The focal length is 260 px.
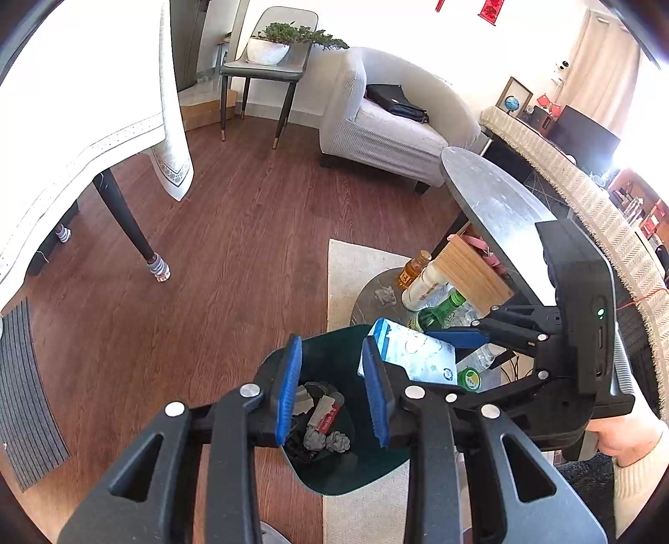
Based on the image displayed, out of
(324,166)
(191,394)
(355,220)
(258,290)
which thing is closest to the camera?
(191,394)

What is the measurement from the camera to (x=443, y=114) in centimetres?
105.6

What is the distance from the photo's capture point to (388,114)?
3.335 feet

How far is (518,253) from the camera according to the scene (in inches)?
8.59

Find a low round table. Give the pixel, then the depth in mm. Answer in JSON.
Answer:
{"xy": [368, 293], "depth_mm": 632}

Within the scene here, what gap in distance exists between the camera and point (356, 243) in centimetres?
93.1

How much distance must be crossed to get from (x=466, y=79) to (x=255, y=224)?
64.64 inches

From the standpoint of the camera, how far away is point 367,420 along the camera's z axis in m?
0.50

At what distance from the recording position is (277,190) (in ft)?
3.29

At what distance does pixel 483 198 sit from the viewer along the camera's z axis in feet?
0.91

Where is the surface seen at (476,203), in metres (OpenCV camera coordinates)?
(0.167, -0.086, 0.254)

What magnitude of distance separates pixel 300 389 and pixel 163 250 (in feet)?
1.92

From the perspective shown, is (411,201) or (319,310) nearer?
(319,310)

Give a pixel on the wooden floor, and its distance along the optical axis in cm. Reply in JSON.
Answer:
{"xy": [251, 230], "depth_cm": 82.7}

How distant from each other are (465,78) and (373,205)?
1.21 meters

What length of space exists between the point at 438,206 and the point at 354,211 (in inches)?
24.04

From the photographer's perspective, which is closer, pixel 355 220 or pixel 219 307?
pixel 219 307

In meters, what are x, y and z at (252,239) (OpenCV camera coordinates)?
(-0.260, -0.123, 0.805)

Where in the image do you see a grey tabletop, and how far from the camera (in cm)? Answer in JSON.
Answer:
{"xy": [494, 201], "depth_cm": 28.5}

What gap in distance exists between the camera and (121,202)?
37.5cm
